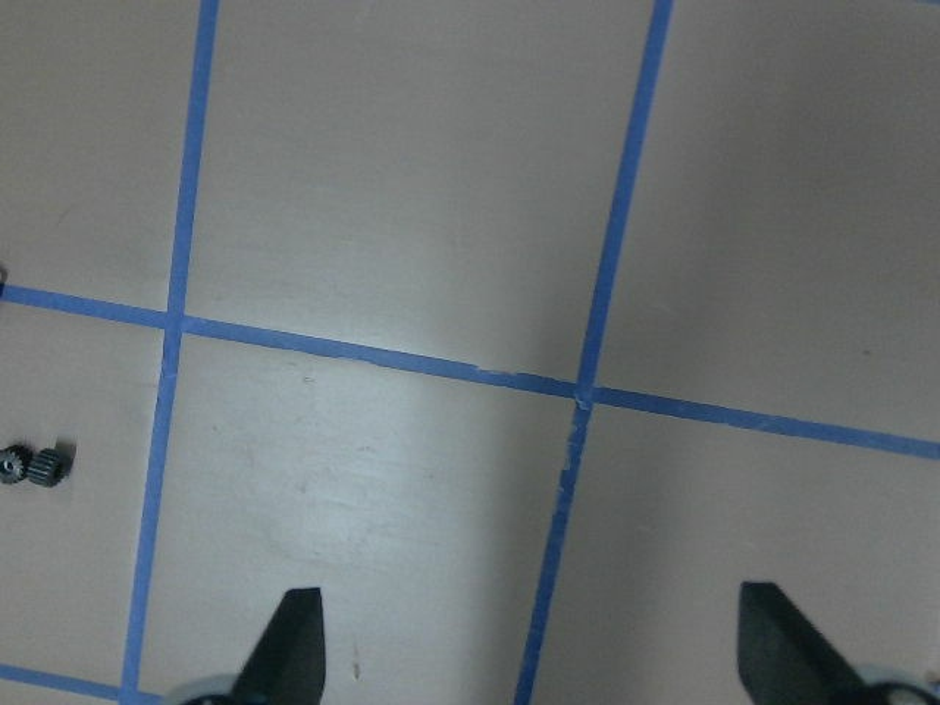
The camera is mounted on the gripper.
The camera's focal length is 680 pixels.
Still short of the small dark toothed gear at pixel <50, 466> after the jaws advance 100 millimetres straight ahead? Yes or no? Yes
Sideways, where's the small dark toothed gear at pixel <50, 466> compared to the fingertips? Left 25.9 centimetres
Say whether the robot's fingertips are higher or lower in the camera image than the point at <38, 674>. Higher
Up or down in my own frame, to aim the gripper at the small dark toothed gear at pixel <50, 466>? Down
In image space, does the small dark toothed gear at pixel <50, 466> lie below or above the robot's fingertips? Above
